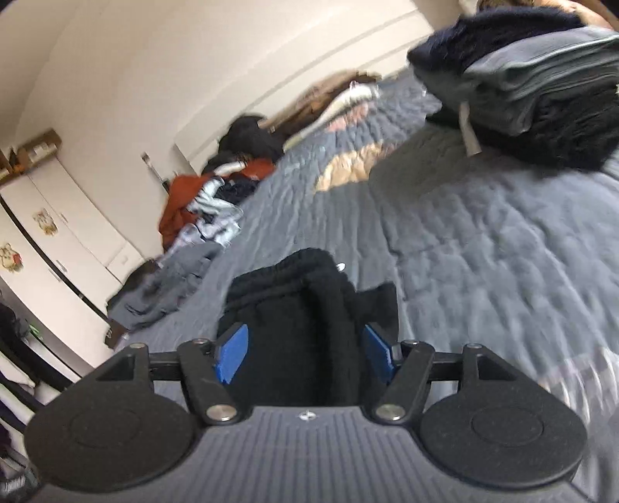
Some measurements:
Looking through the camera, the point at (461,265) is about 0.264 m away.
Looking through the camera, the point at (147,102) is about 1.536 m away.
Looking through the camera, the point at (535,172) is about 0.259 m away.
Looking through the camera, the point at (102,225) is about 2.069 m away.
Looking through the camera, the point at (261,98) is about 1.441 m away.
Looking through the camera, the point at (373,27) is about 1.137 m away.
